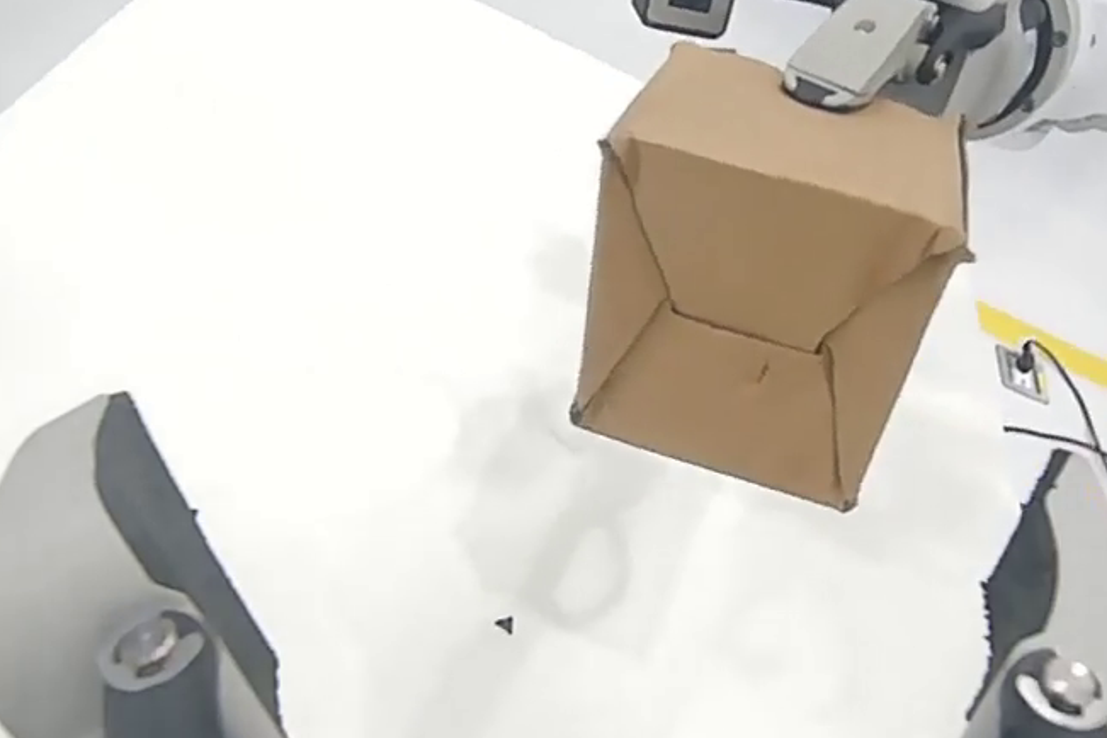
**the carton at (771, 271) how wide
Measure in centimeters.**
around 7.5 centimeters

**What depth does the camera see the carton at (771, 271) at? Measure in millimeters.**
around 178 millimeters

